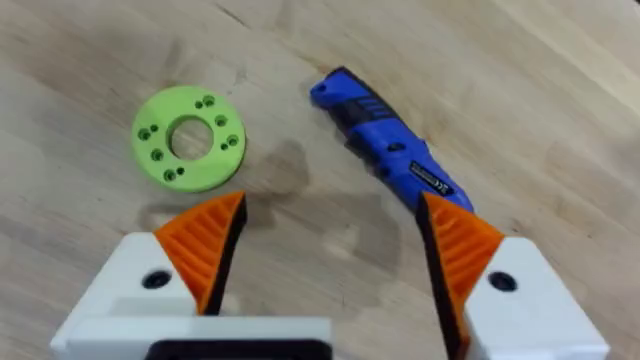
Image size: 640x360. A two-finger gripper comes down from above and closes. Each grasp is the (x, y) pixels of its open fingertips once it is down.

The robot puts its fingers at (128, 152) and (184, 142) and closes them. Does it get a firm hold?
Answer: Yes

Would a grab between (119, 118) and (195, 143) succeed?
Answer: Yes

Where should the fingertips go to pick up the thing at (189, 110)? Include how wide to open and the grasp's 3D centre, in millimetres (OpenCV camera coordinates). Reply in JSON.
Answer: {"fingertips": [[133, 176], [189, 142]], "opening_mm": 53, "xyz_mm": [-138, -14, 312]}

